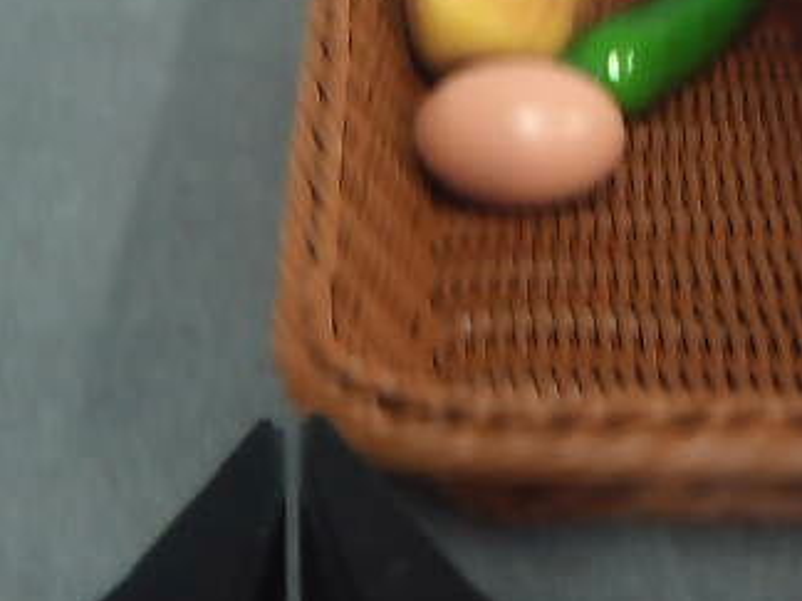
Going by the picture, should the green pepper at <647, 50> be shifted right or left to make it less off-centre? Return JSON.

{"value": "left"}

To make the green pepper at <647, 50> bump the pink egg at <513, 129> by a sideways shove, should the shove go leftward or rightward, as the camera sees it? Return JSON.

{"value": "leftward"}

Between the wicker basket at <800, 317> and the image centre, which has the smaller pixel x-coordinate, the object or the centre? Return JSON.

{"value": "the centre"}

